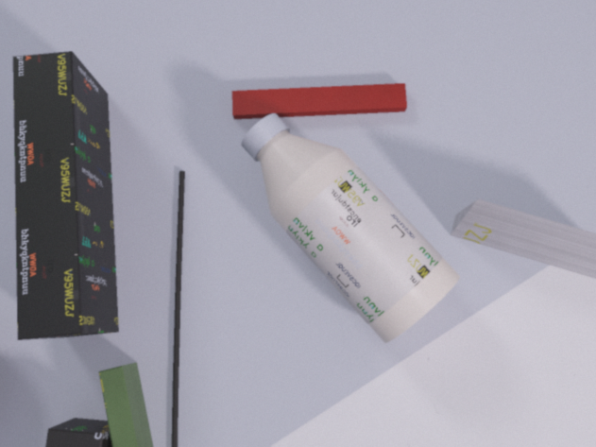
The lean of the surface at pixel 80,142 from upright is 0°.
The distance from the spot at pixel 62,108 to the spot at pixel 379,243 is 7.8 inches.
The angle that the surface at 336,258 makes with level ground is 43°.
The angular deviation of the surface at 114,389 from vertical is 90°.
